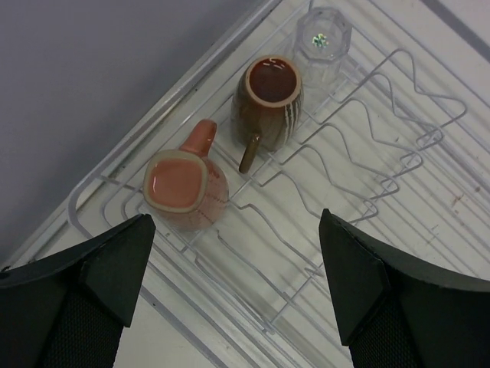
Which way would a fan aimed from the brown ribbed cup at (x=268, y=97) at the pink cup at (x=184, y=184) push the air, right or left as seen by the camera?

left

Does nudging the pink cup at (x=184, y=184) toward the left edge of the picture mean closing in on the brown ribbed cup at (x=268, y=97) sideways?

no

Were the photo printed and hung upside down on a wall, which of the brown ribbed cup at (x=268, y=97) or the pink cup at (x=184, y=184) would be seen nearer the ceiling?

the pink cup

